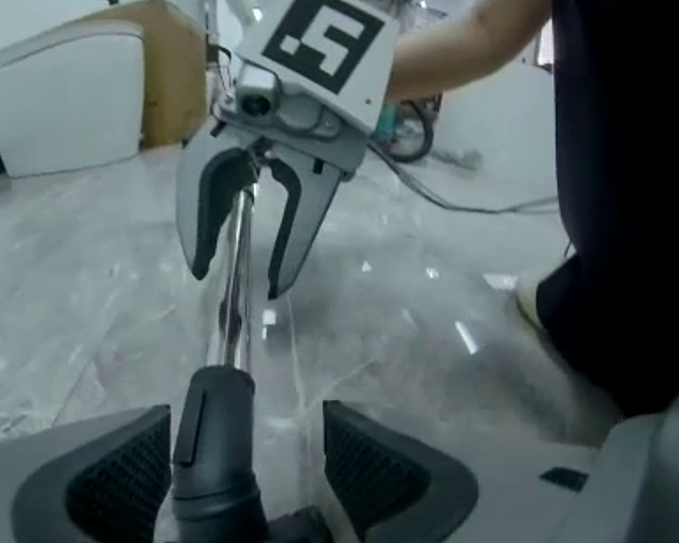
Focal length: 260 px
Query: Of the spot at (494, 184) and the spot at (371, 312), which has the smaller depth?
Result: The spot at (371, 312).
Query: What is the Euclidean distance between the spot at (298, 182) and the spot at (380, 46)? (Unit: millimetres)
Result: 94mm.
Query: please estimate depth for the spot at (115, 122)
(Unit: millimetres)
Result: 600mm.
